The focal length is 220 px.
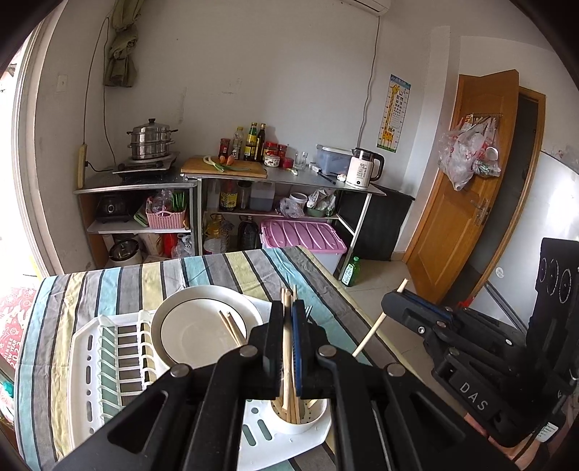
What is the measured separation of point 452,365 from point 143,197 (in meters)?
1.401

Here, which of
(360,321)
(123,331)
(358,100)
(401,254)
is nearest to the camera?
(123,331)

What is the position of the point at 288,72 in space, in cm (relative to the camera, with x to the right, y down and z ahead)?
(2.0, -117.7, 114.2)

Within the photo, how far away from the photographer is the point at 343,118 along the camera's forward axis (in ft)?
4.611

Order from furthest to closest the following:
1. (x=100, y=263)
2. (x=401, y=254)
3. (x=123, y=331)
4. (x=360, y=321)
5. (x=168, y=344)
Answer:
1. (x=401, y=254)
2. (x=100, y=263)
3. (x=360, y=321)
4. (x=123, y=331)
5. (x=168, y=344)

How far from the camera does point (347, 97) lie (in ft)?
4.319

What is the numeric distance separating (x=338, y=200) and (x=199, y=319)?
61.78 inches

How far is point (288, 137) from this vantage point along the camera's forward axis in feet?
4.596

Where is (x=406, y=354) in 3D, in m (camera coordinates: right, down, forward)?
(0.753, 0.657, 1.135)

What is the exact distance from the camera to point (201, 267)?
471 mm

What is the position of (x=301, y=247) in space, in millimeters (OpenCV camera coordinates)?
(43, -3, 624)

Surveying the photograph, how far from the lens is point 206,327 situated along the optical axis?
0.292m

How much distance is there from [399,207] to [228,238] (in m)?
1.439

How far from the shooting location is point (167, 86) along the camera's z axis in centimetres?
98.5

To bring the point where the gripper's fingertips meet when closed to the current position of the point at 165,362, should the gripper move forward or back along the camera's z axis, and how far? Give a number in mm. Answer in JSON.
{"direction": "forward", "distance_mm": 78}

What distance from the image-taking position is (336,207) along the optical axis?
1710 millimetres

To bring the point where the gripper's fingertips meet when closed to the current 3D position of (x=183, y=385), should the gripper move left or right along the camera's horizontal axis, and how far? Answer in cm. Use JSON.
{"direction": "left", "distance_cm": 3.4}

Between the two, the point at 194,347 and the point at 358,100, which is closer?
the point at 194,347

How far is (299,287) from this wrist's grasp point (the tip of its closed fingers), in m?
0.358

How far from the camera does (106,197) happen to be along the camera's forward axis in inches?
37.56

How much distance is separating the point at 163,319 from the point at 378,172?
133.8 centimetres

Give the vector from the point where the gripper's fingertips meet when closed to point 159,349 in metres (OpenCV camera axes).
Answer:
(-0.155, 0.088, 0.090)

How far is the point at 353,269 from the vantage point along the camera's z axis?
1.532 meters

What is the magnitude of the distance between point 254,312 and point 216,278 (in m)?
0.185

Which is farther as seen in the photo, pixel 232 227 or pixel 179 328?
pixel 232 227

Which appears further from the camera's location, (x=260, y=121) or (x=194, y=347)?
(x=260, y=121)

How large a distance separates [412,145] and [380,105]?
1.707 feet
